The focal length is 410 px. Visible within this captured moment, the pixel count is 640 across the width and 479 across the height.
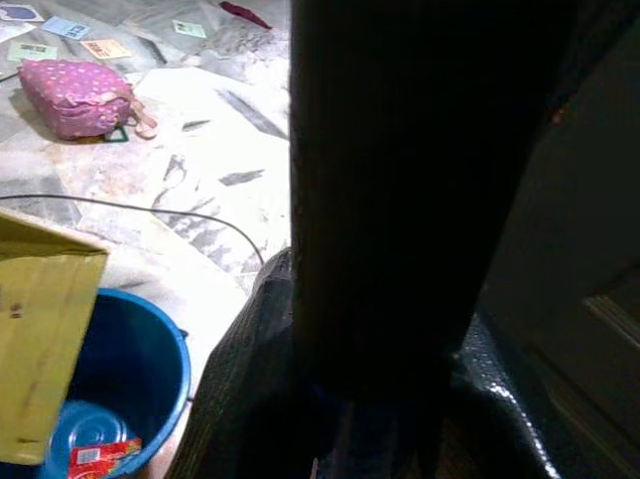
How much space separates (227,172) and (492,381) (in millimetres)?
1183

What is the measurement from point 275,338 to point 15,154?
4.012ft

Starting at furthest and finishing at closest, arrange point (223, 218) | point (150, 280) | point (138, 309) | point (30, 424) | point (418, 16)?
point (223, 218), point (150, 280), point (138, 309), point (30, 424), point (418, 16)

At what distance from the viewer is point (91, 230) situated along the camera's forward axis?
3.045ft

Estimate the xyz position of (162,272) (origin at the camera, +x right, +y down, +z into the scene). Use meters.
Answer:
(-0.352, 0.073, 0.913)

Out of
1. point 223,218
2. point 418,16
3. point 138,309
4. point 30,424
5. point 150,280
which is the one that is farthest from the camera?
point 223,218

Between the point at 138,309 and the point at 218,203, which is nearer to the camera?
the point at 138,309

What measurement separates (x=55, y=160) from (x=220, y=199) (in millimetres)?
418

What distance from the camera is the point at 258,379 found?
5.7cm

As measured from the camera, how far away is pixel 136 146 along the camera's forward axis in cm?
115.0

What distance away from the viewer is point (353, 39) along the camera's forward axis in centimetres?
5.0

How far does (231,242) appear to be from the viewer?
1020 millimetres

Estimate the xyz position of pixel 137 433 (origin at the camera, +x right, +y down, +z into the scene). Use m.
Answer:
(-0.319, 0.339, 0.716)

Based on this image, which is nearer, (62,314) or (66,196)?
(62,314)

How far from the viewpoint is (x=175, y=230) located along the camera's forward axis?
0.996 metres

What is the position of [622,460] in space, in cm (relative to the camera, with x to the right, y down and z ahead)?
(29.3, 21.4, 40.2)

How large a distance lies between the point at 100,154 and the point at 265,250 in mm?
523

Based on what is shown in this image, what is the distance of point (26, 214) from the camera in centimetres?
90.5

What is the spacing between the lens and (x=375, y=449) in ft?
0.213

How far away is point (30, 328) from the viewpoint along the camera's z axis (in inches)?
19.61

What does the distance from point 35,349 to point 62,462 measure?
0.284 meters

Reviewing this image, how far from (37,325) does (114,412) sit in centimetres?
30.4

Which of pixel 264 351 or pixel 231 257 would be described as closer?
pixel 264 351
